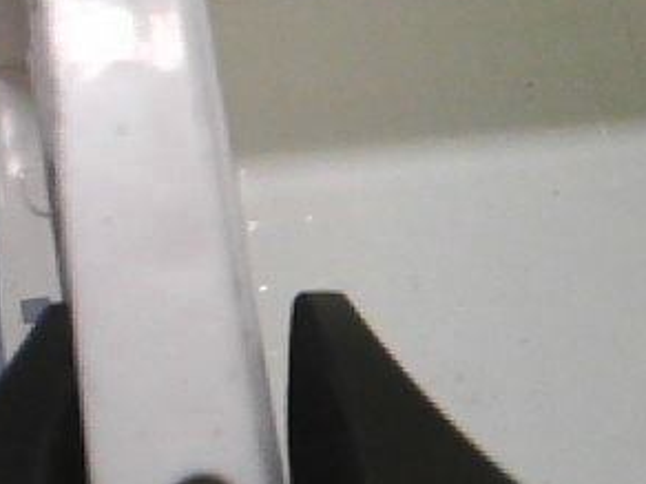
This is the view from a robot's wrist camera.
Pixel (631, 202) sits 0.356 m from the camera.
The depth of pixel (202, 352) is 0.091 m.
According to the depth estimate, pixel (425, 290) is 0.328 m from the camera.
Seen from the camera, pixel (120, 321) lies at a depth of 0.091 m.
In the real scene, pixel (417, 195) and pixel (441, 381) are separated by 0.056 m, point to point.
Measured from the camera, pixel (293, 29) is 0.335 m away.
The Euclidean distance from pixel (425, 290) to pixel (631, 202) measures 0.076 m.
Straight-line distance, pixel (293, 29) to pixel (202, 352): 0.255 m.
